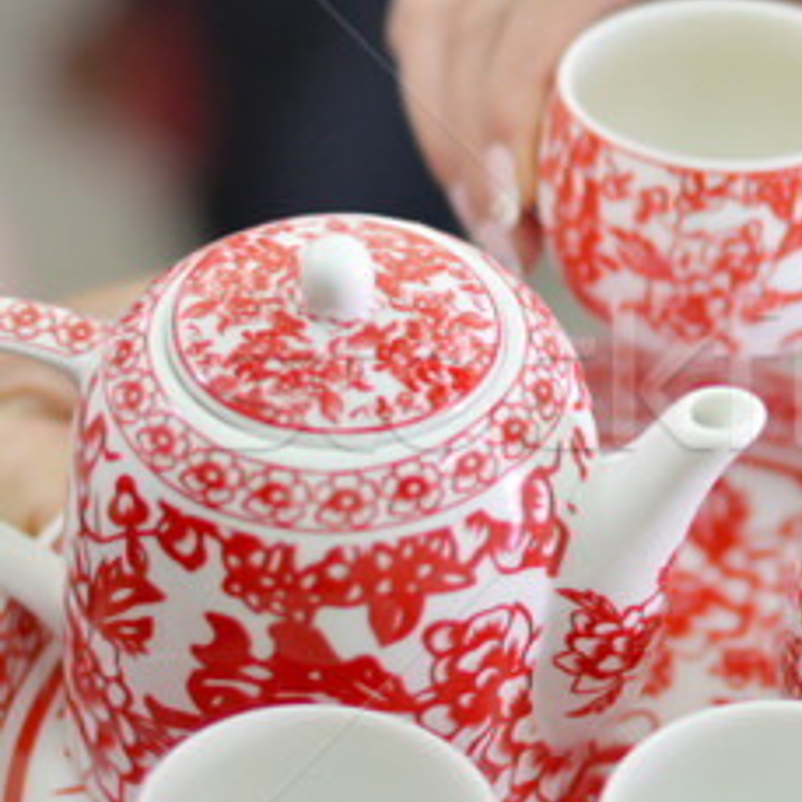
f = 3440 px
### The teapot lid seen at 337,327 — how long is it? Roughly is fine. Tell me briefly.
That's around 6 centimetres.

